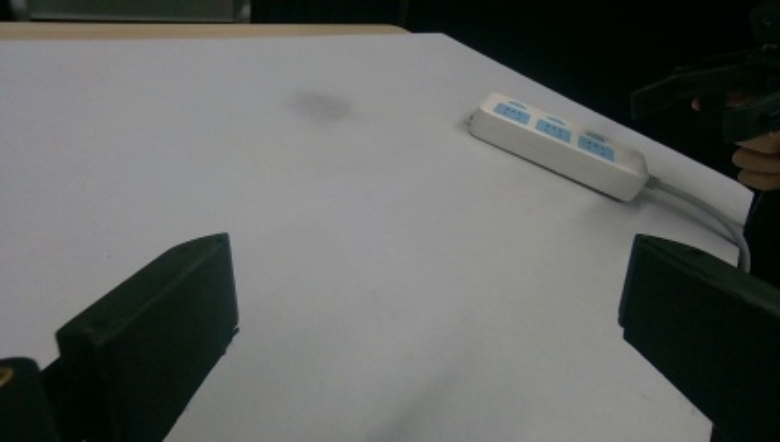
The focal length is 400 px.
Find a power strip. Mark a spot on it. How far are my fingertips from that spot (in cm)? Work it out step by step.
Where the fingertips would meet: pixel (424, 247), depth ≈ 11.4 cm
Power strip: pixel (517, 127), depth ≈ 37.3 cm
Forward = object depth - fingertip depth = 37.3 - 11.4 = 25.9 cm
Right of the fingertips ≈ 11.0 cm
Down from the fingertips ≈ -9.5 cm
Straight-line distance = √(forward² + right² + down²) = √(25.9² + 11.0² + (-9.5)²) = 29.7 cm
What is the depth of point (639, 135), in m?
0.536
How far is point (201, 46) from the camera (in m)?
0.388
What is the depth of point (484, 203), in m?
0.307
